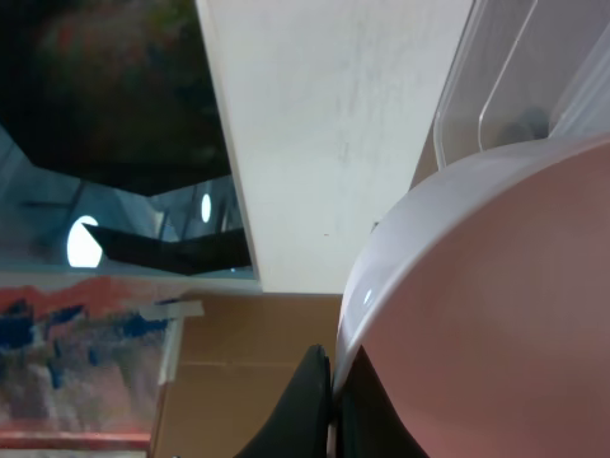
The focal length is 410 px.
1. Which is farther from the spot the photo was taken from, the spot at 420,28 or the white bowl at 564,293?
The spot at 420,28
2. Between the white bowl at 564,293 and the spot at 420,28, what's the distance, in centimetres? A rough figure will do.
51 centimetres
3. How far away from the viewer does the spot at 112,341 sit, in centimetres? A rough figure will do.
112 centimetres
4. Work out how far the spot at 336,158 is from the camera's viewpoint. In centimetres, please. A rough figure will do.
77 centimetres
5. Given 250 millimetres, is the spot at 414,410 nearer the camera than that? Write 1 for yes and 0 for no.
1
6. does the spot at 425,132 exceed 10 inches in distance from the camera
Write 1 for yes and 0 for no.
1
